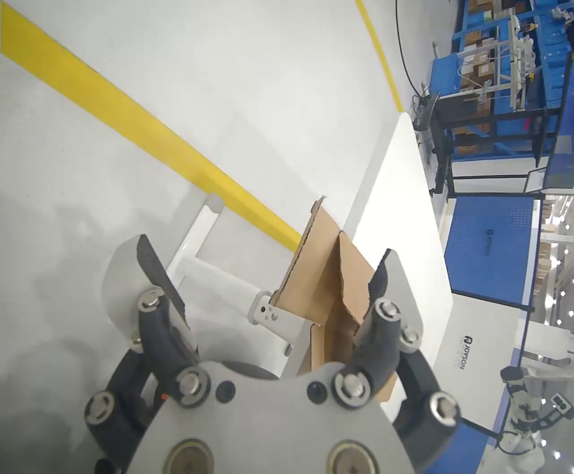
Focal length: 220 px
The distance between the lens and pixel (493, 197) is 2.88 m.
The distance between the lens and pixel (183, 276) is 0.67 m.
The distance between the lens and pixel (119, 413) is 0.06 m.
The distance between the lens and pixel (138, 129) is 0.56 m.
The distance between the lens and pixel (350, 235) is 0.21 m.
